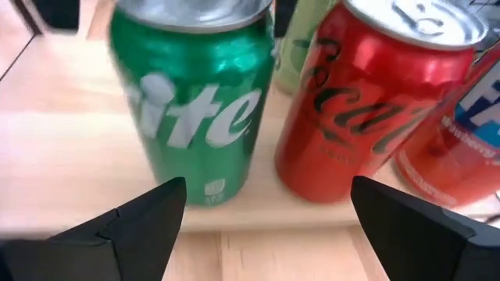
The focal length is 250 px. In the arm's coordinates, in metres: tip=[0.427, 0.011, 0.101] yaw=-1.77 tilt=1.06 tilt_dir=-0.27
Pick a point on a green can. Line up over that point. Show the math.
Green can: at (291, 53)
Where the gripper would land: (245, 258)
Offset right in the image ≈ 0.027 m
Offset up in the image ≈ 0.139 m
Image right, in the arm's axes = (cos(yaw), sin(yaw)) = (cos(-1.77), sin(-1.77)) = (-0.198, -0.980)
Image up, in the arm's axes = (-sin(yaw), cos(yaw)) = (0.980, -0.198)
Move = offset right × image right + offset up × image up = 0.027 × (-0.198, -0.980) + 0.139 × (0.980, -0.198) = (0.131, -0.054) m
Goal = tip + move = (0.427, 0.011) + (0.131, -0.054) = (0.558, -0.043) m
Distance to move = √(0.131² + (-0.054)²) = 0.142 m
Lined up to begin with (within 0.02 m)? 0.142 ≥ 0.02, so no
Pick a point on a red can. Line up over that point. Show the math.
Red can: at (447, 158)
Where the gripper would land: (245, 258)
Offset right in the image ≈ 0.120 m
Offset up in the image ≈ 0.041 m
Image right, in the arm's axes = (cos(yaw), sin(yaw)) = (cos(-1.77), sin(-1.77)) = (-0.198, -0.980)
Image up, in the arm's axes = (-sin(yaw), cos(yaw)) = (0.980, -0.198)
Move = offset right × image right + offset up × image up = 0.120 × (-0.198, -0.980) + 0.041 × (0.980, -0.198) = (0.016, -0.126) m
Goal = tip + move = (0.427, 0.011) + (0.016, -0.126) = (0.443, -0.115) m
Distance to move = √(0.016² + (-0.126)²) = 0.127 m
Lined up to begin with (within 0.02 m)? 0.127 ≥ 0.02, so no
